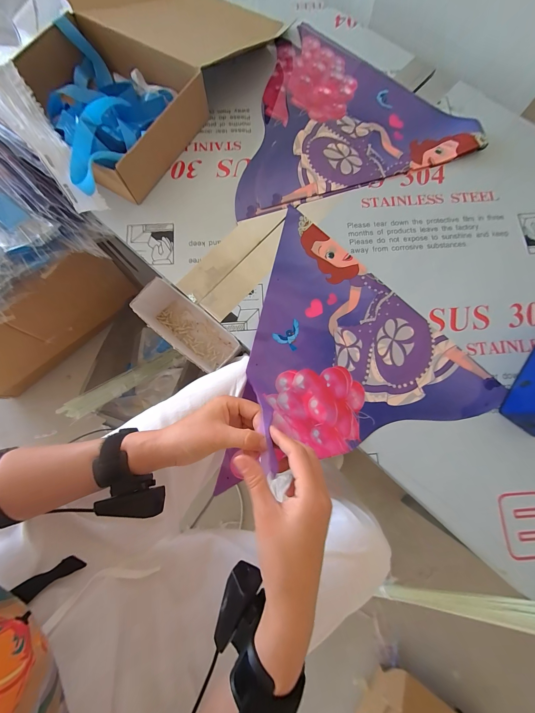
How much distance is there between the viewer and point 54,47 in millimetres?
535

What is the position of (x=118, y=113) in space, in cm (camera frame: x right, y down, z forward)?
(-29.3, -47.9, 49.9)

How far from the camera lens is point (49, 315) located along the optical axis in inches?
29.07

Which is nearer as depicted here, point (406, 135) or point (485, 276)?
point (485, 276)

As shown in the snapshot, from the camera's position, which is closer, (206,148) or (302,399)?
(302,399)

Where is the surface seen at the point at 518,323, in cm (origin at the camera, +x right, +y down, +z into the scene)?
(45.3, -6.0, 45.9)

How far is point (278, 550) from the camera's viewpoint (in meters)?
0.203

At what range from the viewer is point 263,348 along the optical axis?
440 millimetres

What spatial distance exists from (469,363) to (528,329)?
0.427ft

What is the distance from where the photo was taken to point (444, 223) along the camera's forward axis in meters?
0.497

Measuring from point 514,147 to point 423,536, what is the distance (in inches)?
40.79

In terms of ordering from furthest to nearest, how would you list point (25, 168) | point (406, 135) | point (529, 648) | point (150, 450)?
point (529, 648) > point (406, 135) > point (25, 168) > point (150, 450)

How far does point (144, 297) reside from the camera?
0.486 meters

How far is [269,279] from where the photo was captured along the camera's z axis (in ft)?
1.550

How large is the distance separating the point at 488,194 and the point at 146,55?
739 mm

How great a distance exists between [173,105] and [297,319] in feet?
1.458

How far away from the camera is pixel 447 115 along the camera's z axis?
54.0 cm

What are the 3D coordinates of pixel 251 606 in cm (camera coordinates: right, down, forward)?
(-1.4, 22.6, 22.9)

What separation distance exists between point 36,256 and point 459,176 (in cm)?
86.6

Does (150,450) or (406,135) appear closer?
(150,450)

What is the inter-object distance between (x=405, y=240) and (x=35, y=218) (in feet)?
2.280

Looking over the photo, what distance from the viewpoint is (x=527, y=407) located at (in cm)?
38.1

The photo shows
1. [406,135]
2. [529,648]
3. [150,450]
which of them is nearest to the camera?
[150,450]
